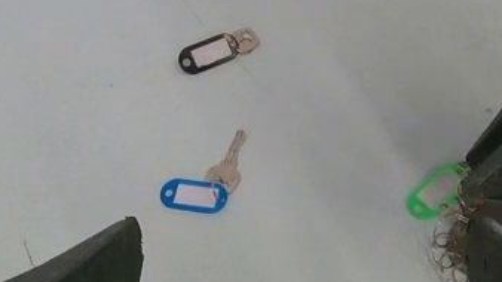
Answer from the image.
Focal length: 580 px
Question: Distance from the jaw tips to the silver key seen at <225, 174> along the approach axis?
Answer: About 17.4 centimeters.

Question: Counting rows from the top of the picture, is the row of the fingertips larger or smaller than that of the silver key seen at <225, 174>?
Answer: Larger.

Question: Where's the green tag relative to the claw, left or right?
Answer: Right.

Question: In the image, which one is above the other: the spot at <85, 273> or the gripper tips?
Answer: The gripper tips.

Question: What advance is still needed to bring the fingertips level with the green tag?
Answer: About 15.5 centimeters.

